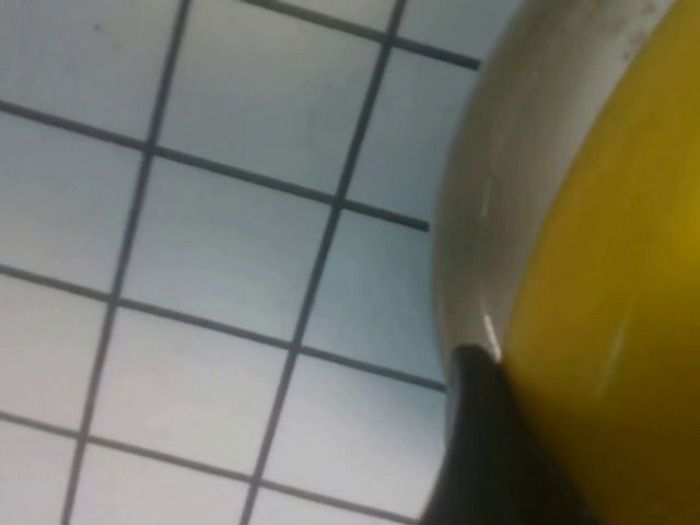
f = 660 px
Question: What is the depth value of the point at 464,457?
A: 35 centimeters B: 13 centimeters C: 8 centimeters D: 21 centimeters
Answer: C

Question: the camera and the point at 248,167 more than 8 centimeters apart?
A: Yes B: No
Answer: A

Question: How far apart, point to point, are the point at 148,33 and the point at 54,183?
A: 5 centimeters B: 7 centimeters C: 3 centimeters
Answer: A

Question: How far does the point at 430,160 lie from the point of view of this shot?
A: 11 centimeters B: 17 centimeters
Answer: B

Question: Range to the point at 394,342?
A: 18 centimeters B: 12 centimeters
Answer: A

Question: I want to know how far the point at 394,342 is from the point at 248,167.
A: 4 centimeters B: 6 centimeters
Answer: B

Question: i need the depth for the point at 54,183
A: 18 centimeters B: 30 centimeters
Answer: A

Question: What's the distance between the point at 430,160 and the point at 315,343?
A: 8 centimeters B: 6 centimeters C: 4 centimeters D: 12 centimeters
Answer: B

